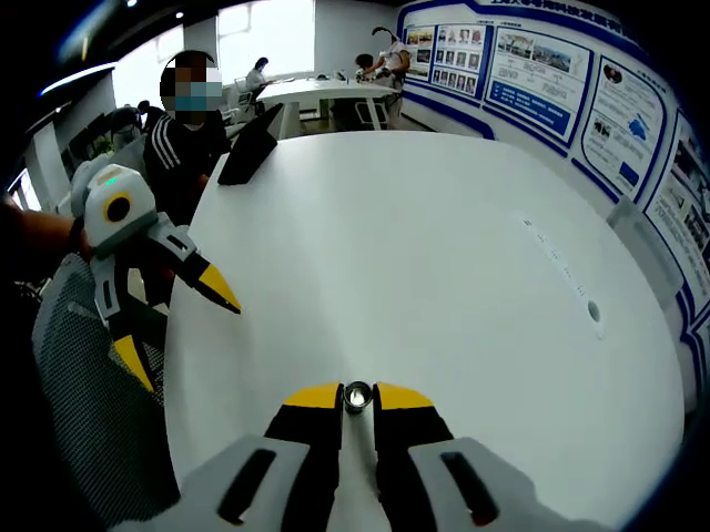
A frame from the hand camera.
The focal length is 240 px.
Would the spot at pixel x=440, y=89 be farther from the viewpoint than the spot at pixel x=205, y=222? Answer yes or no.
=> Yes.
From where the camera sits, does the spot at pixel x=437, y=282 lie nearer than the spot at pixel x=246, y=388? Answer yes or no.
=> No.
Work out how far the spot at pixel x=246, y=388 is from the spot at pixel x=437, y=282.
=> 23.0 cm.
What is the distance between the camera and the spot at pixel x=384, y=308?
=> 23.7 cm.
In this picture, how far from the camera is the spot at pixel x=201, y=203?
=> 35.8 cm.
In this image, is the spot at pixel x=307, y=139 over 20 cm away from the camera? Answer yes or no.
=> Yes.
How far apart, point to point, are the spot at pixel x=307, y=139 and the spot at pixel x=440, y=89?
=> 307.0 cm.
